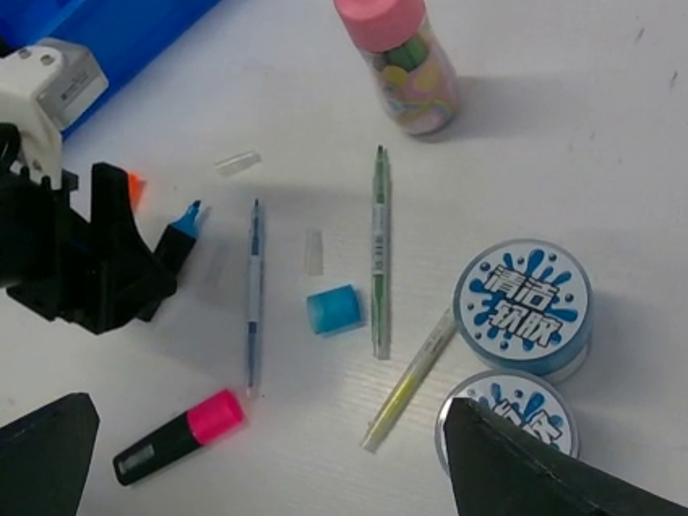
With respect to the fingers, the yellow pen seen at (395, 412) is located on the right.
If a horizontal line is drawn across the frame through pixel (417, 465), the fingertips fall above it.
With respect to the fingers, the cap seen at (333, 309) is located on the right.
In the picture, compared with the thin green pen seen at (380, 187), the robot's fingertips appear lower.
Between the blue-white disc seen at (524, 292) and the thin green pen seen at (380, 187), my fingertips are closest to the blue-white disc.
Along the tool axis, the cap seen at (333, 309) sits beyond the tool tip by 7.5 inches.
